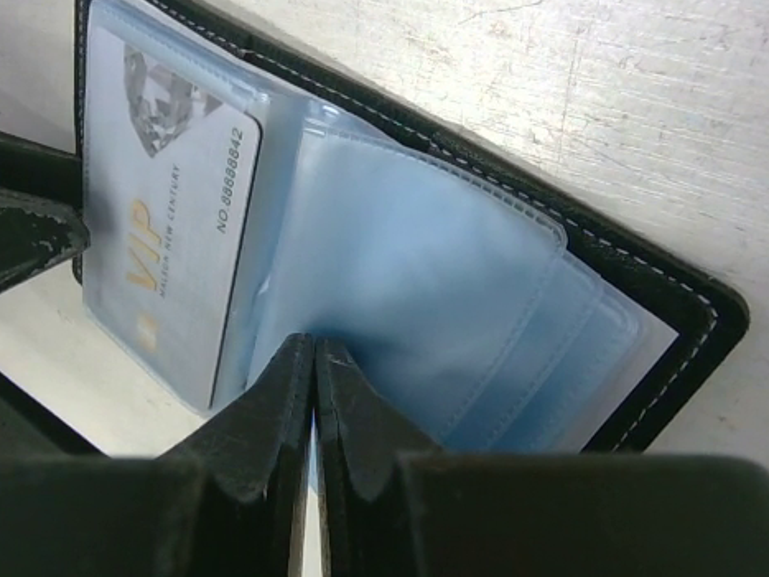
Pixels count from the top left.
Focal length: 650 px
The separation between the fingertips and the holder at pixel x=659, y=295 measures 3in.
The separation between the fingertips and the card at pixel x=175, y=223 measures 2in.
